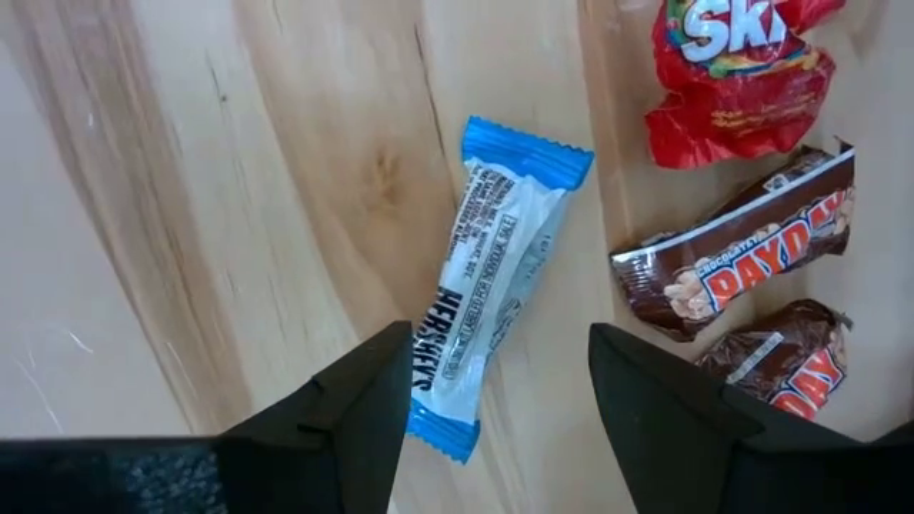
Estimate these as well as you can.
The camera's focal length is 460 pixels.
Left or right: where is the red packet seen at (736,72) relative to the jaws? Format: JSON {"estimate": "right"}
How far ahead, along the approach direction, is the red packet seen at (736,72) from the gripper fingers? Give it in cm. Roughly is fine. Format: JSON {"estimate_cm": 3}
